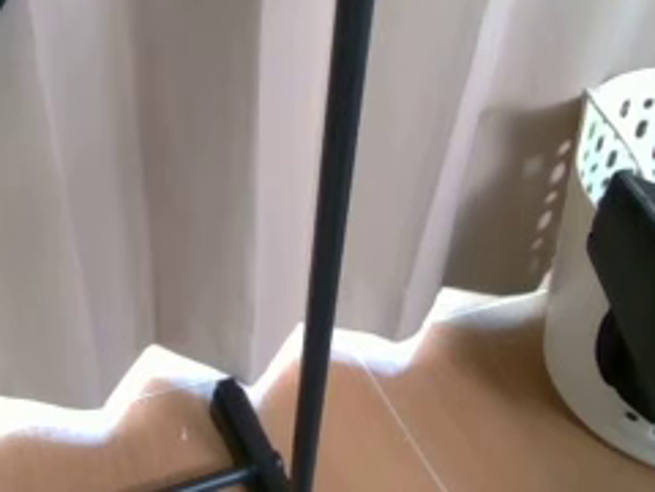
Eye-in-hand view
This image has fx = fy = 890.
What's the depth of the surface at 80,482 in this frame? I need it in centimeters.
Close to 96.1 cm.
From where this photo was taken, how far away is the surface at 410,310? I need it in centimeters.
Its depth is about 110.9 cm.
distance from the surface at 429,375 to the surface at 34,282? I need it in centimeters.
That's roughly 51.3 cm.
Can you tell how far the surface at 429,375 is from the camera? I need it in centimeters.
The camera is 113.4 cm from the surface at 429,375.
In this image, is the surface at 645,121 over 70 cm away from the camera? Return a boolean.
True
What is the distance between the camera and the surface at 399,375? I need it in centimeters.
The surface at 399,375 sits about 112.9 cm away.
